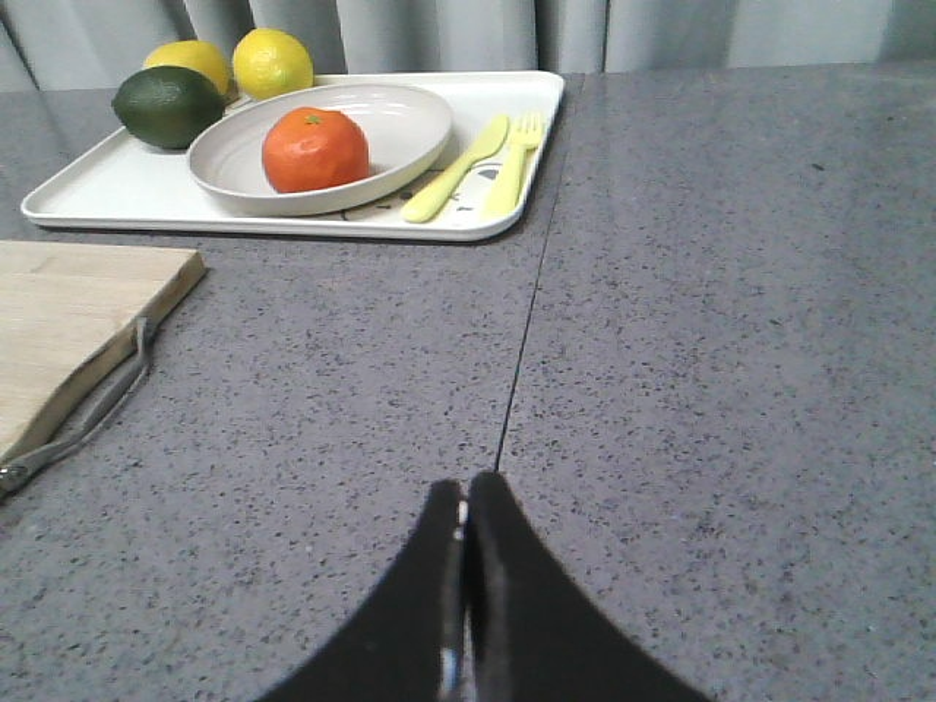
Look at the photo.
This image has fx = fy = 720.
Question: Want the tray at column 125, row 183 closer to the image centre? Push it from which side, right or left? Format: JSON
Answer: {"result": "left"}

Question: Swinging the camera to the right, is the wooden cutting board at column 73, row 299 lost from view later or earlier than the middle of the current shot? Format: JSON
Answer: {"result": "earlier"}

